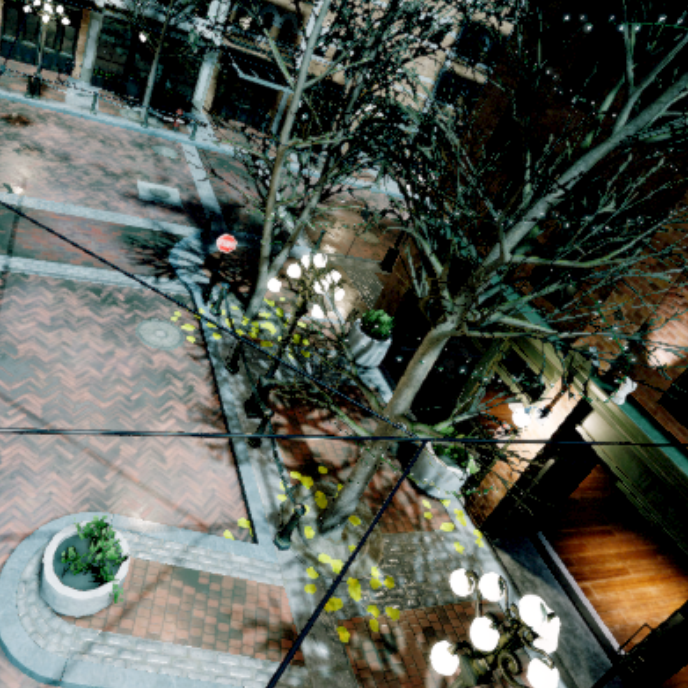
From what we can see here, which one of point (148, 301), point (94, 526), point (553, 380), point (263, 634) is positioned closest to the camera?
point (94, 526)

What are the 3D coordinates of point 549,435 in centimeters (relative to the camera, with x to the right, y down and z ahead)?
(342, 147, 1002)

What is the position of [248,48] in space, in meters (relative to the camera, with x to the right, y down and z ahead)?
(-4.29, -13.32, 23.67)

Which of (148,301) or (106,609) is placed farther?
(148,301)

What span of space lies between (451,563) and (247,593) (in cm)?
380

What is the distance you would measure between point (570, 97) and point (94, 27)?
68.6 ft

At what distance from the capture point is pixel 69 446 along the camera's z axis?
9.06m

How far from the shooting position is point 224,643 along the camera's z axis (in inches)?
304

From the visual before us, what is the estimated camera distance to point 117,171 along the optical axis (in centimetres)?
1759

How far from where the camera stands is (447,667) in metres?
5.29

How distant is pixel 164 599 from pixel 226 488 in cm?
221

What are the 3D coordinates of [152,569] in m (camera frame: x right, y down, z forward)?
(-2.68, 3.06, 8.03)

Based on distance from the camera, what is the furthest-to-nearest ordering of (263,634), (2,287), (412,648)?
(2,287), (412,648), (263,634)

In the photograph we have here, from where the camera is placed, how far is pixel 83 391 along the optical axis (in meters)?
10.0

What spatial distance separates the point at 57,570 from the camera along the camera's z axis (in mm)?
6989

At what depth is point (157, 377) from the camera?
11.1 m

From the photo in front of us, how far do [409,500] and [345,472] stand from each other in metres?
1.31

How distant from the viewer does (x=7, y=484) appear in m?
8.14

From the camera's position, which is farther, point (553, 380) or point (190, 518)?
point (553, 380)

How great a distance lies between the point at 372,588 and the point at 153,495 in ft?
12.2

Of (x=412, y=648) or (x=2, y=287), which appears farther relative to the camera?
(x=2, y=287)

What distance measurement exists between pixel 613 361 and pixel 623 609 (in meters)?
7.91

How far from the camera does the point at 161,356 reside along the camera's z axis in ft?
38.0
